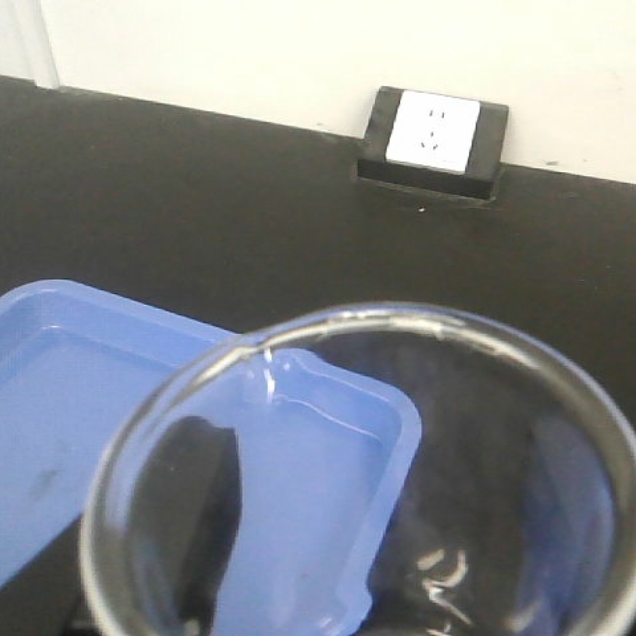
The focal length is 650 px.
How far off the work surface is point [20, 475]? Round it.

0 centimeters.

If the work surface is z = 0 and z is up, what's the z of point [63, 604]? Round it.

28 centimeters.

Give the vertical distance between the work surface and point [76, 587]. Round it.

28 centimeters.

